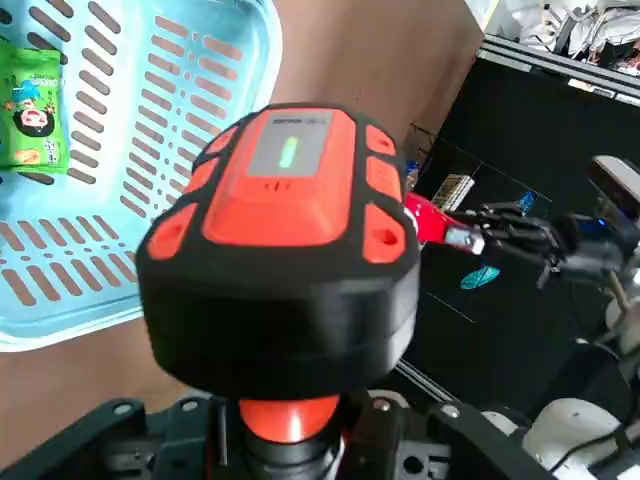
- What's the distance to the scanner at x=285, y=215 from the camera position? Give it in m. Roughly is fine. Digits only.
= 0.08
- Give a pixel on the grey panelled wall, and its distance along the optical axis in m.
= not in frame
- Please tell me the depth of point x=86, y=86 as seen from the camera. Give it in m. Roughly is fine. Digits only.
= 0.41
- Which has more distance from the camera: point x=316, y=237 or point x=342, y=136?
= point x=342, y=136
